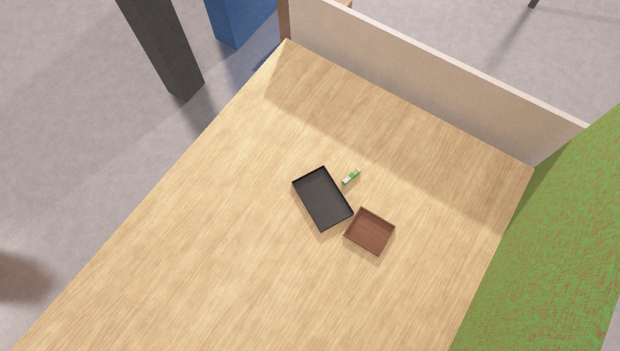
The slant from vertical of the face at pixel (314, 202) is 90 deg.
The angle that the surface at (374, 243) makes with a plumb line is 90 deg.
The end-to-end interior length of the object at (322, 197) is 18 centimeters.
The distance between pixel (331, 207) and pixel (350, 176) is 11 centimeters.
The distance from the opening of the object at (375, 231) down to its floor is 1 centimeter.
